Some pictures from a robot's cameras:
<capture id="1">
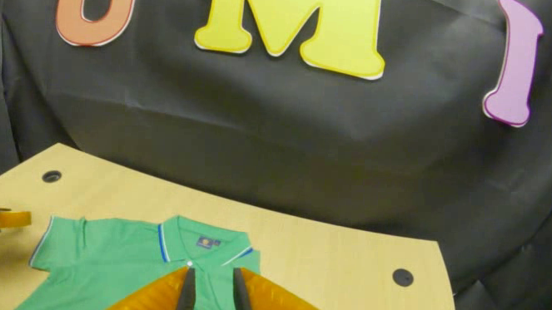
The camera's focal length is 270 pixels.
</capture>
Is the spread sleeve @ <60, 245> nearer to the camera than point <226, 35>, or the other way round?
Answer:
spread sleeve @ <60, 245>
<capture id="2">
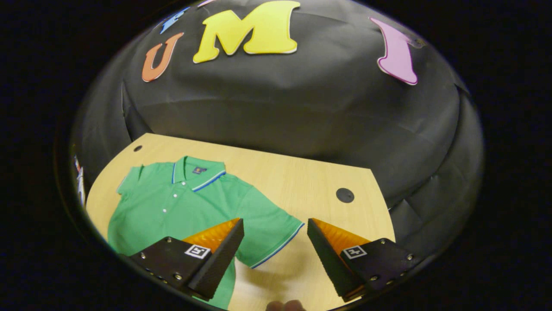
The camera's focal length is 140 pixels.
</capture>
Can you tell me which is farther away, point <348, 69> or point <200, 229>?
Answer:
point <348, 69>
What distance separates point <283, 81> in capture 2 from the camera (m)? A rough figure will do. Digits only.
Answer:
0.32
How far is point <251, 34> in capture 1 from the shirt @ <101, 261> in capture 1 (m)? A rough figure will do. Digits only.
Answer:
0.54
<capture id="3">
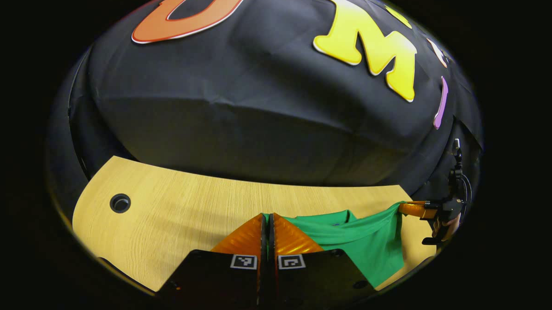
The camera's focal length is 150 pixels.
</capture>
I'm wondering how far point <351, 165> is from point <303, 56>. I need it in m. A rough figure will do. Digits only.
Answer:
0.32
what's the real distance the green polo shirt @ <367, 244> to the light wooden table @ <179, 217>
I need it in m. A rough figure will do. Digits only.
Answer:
0.37
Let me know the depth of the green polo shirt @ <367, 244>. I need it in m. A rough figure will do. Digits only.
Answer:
0.21
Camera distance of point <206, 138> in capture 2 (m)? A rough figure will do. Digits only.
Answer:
0.49
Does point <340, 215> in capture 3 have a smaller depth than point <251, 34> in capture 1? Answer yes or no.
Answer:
yes
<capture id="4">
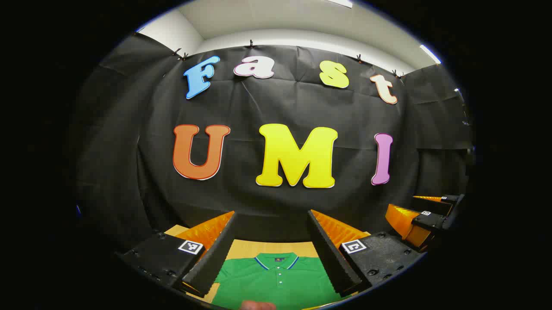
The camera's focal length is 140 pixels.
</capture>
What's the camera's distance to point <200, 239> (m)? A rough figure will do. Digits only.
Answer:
0.08
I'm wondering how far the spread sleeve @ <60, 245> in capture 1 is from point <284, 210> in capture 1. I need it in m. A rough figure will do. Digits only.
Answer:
0.48
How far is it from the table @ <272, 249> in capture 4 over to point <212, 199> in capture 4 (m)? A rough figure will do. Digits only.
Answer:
0.37
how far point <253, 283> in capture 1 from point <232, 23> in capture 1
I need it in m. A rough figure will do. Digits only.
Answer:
0.49
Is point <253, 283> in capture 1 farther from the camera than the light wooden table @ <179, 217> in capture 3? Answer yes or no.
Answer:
no
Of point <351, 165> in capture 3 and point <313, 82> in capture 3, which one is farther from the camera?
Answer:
point <351, 165> in capture 3
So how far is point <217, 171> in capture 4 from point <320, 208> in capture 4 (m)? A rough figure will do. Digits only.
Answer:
0.50
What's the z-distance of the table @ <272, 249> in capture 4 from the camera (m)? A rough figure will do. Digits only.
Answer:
0.48
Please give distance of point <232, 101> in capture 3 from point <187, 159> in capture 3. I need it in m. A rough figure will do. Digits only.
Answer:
0.18
